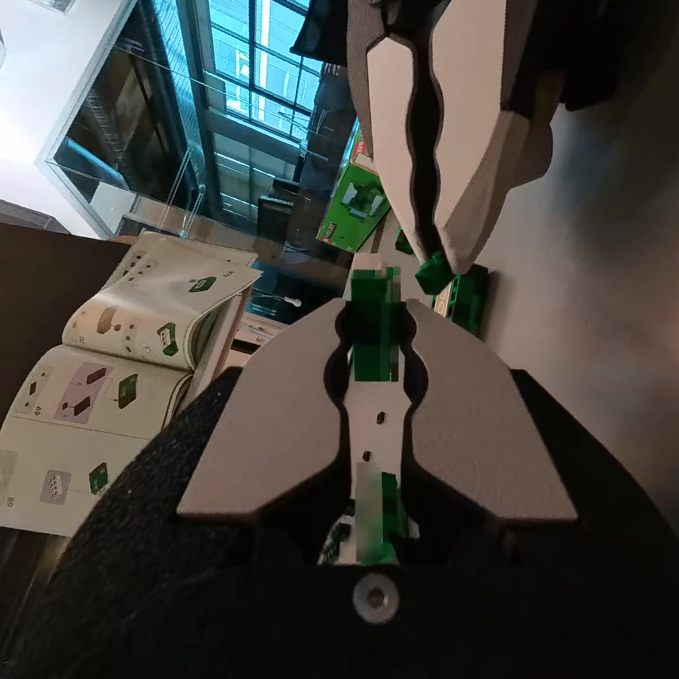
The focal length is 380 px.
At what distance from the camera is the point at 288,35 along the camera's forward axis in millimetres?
4490

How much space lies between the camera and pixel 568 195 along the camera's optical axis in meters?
0.158

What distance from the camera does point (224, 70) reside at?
497.2 cm

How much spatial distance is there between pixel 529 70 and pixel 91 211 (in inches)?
150.73

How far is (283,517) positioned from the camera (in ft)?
0.219

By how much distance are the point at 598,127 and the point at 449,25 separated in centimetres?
8.2

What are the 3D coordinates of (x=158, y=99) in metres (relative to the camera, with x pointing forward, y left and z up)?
(4.714, 2.108, 2.856)

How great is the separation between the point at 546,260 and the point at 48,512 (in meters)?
0.522

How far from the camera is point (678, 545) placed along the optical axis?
0.182 ft

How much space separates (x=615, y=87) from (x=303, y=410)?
181 millimetres

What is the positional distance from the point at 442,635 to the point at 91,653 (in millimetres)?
43

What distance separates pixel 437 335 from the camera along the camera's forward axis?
0.105 meters

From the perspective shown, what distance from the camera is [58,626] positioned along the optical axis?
0.054 meters

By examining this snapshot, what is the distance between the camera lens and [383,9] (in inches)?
5.64

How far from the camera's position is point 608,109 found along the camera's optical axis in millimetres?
149

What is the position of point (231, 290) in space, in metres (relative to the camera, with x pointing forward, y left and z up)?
(0.491, 0.131, 0.062)

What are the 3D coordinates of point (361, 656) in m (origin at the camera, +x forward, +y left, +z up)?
(0.045, -0.003, -0.037)
